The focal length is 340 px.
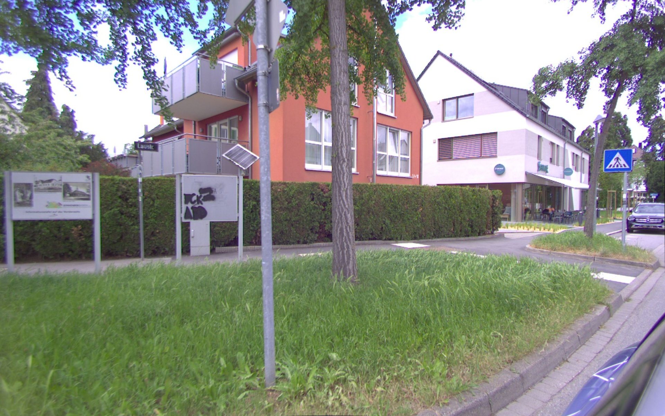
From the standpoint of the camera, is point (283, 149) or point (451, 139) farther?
point (451, 139)

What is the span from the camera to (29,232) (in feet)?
26.0

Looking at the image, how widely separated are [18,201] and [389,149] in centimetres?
1359

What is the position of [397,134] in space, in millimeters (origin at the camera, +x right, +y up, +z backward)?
(3464, 3315, -17126)

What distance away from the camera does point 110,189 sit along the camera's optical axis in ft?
27.2

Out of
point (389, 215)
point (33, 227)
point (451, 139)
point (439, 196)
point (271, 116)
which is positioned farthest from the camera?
point (451, 139)

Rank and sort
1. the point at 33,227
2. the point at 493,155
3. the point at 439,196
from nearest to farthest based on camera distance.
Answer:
the point at 33,227, the point at 439,196, the point at 493,155

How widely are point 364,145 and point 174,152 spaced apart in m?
7.55

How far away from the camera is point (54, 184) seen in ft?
18.7

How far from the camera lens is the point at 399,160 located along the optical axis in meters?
16.9

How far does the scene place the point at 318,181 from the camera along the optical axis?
1297cm

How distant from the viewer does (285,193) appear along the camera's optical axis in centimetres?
963

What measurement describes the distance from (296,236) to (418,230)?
166 inches

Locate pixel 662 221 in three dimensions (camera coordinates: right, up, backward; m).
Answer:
(17.21, -0.86, -17.72)

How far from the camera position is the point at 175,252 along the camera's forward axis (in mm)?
8833

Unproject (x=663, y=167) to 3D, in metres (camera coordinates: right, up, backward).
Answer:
(46.01, 4.85, -47.12)

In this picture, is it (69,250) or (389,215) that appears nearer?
(69,250)

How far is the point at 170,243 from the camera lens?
872 cm

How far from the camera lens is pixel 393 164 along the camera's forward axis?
1696cm

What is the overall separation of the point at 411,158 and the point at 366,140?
377cm

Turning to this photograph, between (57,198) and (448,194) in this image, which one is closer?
(57,198)

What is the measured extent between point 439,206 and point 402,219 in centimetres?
155

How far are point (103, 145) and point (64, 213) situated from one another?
1762 inches
